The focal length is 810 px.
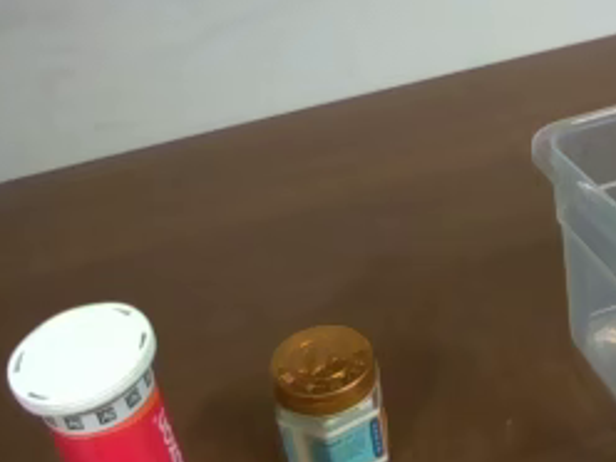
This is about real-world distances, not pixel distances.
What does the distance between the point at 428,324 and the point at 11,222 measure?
31.5 centimetres

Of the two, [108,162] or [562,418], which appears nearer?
[562,418]

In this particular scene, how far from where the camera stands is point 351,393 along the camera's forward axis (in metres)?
0.29

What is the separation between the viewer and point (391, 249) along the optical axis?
1.453 ft

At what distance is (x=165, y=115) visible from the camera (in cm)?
61.6

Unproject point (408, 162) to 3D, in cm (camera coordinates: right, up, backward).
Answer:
(6.6, 4.5, -52.6)

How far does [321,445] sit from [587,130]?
15.8 cm

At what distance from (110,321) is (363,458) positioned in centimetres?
15.1

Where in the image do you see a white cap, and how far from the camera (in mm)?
(83, 356), 180 mm

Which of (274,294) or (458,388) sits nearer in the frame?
(458,388)

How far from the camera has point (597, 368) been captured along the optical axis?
0.33 m

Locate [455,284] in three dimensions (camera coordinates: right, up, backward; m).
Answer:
(0.074, -0.027, -0.406)

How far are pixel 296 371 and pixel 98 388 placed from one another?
12.9cm

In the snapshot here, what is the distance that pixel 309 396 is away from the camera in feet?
0.94

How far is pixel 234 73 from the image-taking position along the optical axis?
2.001 ft

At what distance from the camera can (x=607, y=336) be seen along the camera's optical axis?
306mm

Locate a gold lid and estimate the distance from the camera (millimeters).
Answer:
[331, 408], 288 millimeters

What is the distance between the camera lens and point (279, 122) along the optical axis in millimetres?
615

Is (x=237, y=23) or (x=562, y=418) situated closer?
(x=562, y=418)
